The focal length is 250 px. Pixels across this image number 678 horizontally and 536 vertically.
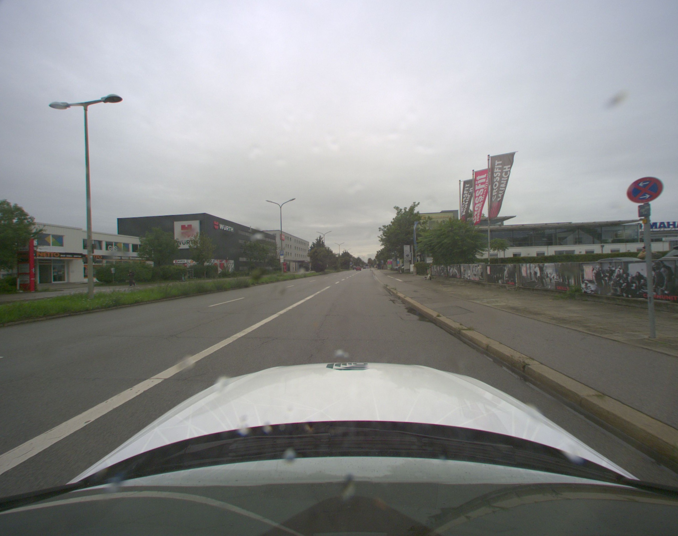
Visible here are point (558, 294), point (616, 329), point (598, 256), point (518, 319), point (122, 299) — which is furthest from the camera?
point (598, 256)

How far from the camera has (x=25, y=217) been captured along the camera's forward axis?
20.7m

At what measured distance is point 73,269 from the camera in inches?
1445

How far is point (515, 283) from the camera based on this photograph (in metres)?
11.3

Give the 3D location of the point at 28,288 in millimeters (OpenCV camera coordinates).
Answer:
(-26603, 1826, 21429)

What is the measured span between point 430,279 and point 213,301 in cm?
1720

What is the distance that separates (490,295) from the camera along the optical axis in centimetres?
1086

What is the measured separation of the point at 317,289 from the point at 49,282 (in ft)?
144

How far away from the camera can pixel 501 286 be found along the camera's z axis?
40.4 feet

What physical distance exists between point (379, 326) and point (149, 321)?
730 cm

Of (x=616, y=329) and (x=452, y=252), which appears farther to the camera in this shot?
(x=452, y=252)

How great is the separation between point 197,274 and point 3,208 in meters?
22.7

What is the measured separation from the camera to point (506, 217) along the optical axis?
52.6m

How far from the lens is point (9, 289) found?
63.9ft

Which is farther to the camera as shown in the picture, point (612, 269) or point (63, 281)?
point (63, 281)

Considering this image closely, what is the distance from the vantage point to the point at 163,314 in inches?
375

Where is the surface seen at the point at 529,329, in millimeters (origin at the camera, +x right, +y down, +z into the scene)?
(3978, 1335, 5431)

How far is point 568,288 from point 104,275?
4309 cm

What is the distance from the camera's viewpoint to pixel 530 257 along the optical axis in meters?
39.8

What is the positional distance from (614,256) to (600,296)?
34.7 metres

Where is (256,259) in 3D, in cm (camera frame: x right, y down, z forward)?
(-2089, -156, 6067)

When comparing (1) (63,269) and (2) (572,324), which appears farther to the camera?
(1) (63,269)

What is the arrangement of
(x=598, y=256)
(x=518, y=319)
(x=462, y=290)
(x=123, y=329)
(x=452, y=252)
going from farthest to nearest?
(x=598, y=256)
(x=452, y=252)
(x=462, y=290)
(x=123, y=329)
(x=518, y=319)
